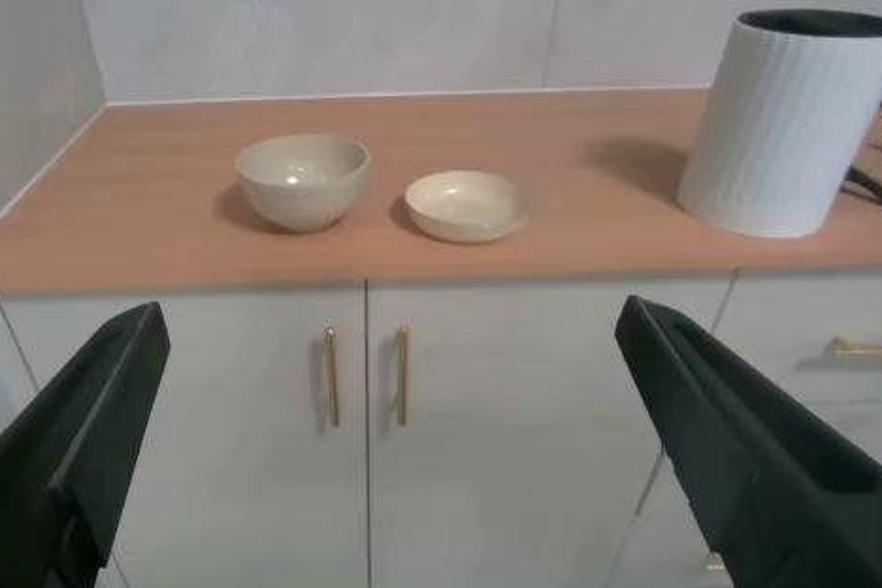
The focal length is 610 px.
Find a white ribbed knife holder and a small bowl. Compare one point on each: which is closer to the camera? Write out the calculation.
White ribbed knife holder: at (811, 59), depth: about 54.1 cm
Small bowl: at (304, 170), depth: about 70.6 cm
Compare the depths: 54.1 < 70.6
Closer: white ribbed knife holder
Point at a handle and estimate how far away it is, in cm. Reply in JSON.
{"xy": [328, 332], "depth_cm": 65.3}
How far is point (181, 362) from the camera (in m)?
0.679
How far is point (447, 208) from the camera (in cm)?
69.7
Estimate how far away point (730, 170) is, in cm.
62.5
